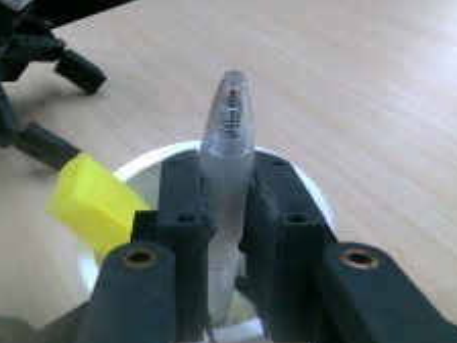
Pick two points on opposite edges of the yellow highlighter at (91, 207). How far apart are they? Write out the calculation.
Real span ≈ 2.1 cm
Edges: (70, 229), (117, 182)
Span in pixels = √((117 - 70)² + (229 - 182)²) = 66 px
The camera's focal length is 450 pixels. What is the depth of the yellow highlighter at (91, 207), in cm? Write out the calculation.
Depth = focal length × real span / span in pixels = 450 × 2.1 / 66 = 14.3 cm
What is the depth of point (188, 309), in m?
0.080
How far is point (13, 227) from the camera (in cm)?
28.5
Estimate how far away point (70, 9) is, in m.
0.937
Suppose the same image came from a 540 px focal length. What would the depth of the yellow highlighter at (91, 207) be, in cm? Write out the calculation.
Depth = focal length × real span / span in pixels = 540 × 2.1 / 66 = 17.2 cm
